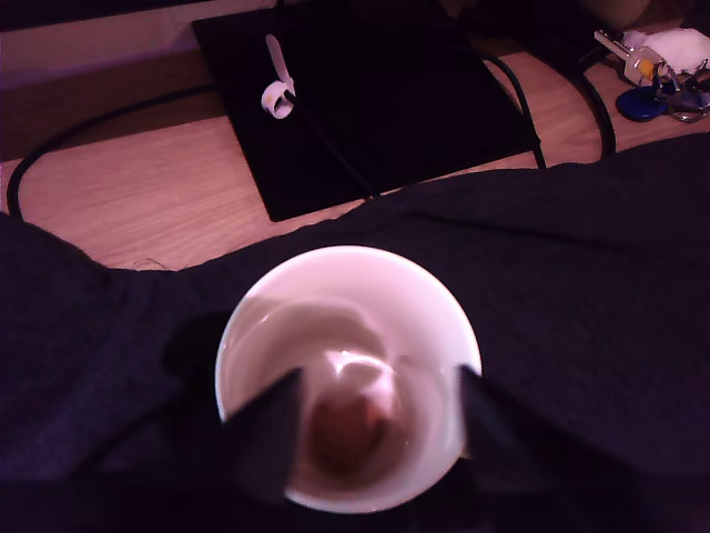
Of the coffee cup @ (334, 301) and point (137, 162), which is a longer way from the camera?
That would be point (137, 162).
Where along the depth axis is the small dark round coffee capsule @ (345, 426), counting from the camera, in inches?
Its depth is about 8 in.
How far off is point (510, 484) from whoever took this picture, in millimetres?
Close to 91 mm.
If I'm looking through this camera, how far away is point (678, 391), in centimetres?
24 cm.
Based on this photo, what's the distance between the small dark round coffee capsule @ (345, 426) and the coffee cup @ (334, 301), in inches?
~2 in
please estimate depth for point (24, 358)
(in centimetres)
21 cm from the camera.
